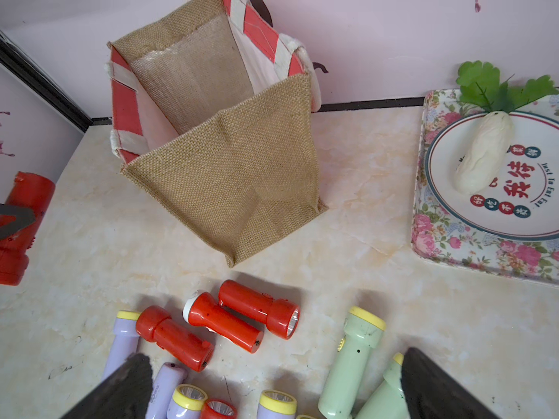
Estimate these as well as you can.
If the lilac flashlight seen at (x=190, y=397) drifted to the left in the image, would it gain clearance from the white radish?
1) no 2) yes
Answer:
2) yes
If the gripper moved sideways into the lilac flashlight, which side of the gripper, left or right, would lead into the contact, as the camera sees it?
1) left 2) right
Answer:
1) left
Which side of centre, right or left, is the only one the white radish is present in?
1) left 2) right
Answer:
2) right
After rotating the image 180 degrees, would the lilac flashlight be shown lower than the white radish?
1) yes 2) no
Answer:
2) no
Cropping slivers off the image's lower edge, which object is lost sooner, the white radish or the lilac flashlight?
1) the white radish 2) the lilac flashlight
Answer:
2) the lilac flashlight
